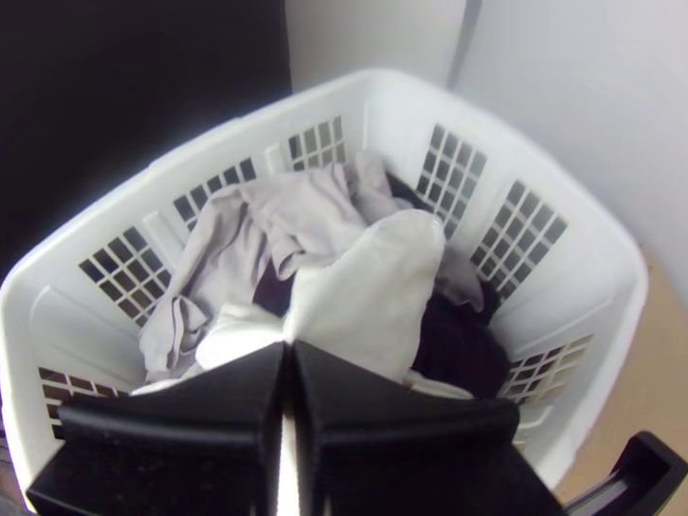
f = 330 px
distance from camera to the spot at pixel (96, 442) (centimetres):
3.2
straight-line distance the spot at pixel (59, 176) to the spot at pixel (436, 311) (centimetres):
83.2
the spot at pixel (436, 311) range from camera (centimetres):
33.9
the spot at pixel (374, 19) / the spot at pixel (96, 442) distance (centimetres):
75.5
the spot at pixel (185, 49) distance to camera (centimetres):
61.1
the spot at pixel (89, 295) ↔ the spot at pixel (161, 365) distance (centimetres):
11.7
